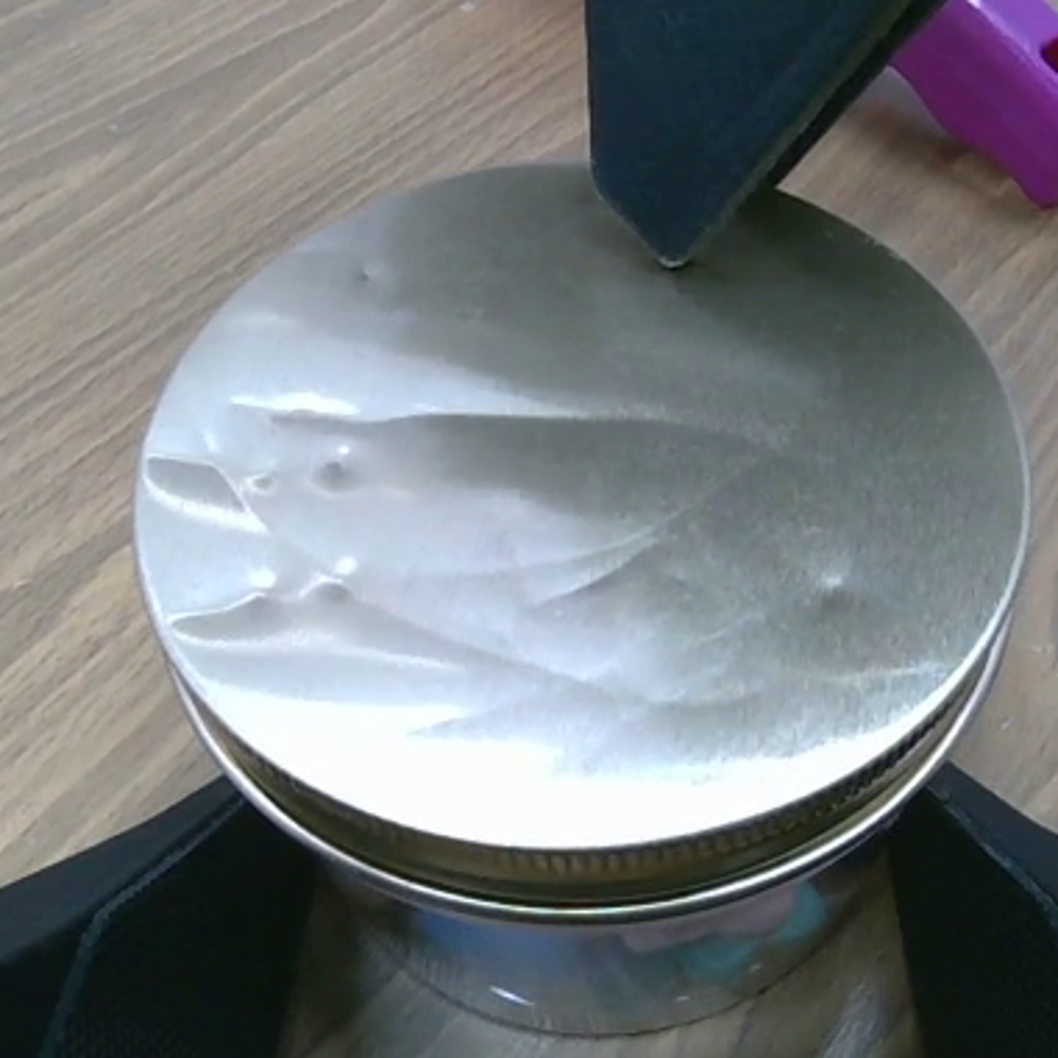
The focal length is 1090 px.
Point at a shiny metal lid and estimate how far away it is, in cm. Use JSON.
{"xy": [572, 563], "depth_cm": 9.1}
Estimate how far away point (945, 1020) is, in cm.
11.9
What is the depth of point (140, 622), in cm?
16.7
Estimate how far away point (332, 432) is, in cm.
9.7
